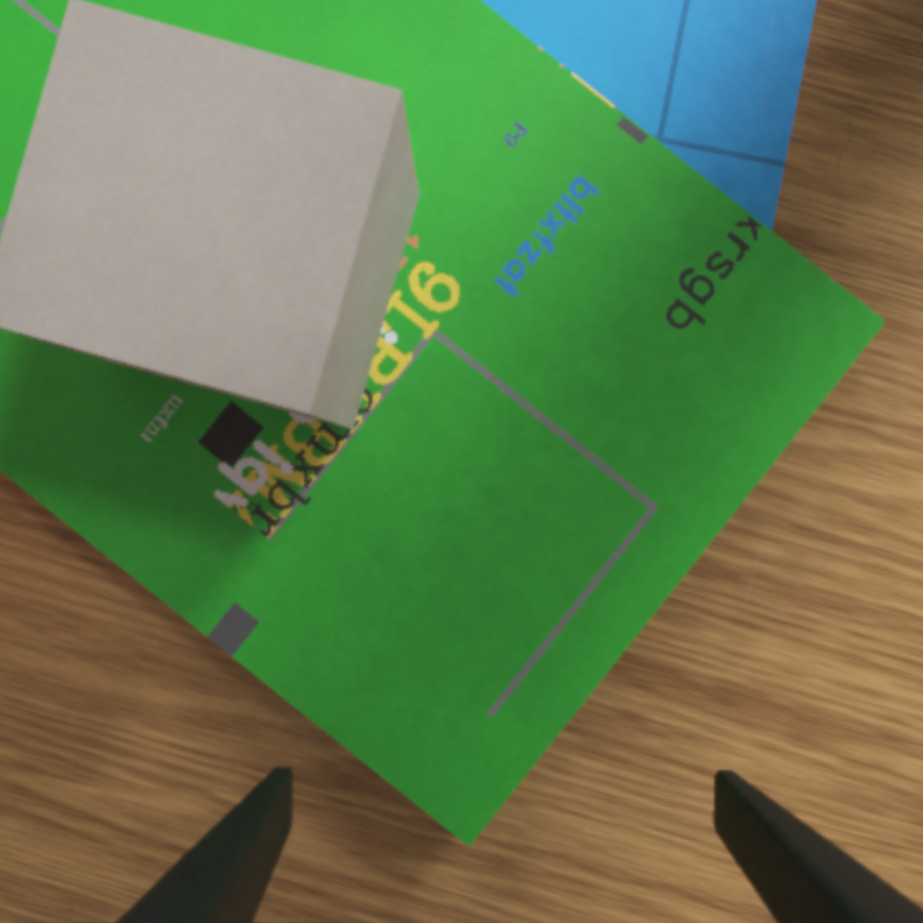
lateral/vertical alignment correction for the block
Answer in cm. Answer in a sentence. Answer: In the plane at right angles to the fingers, the tool must move to align with the block by 5.0 cm left and 9.8 cm up.
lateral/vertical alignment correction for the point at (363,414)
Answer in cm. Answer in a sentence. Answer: In the plane at right angles to the fingers, the tool must move to align with the point at (363,414) by 2.9 cm left and 6.6 cm up.
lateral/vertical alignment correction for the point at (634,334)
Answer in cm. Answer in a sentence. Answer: In the plane at right angles to the fingers, the tool must move to align with the point at (634,334) by 3.4 cm right and 8.5 cm up.
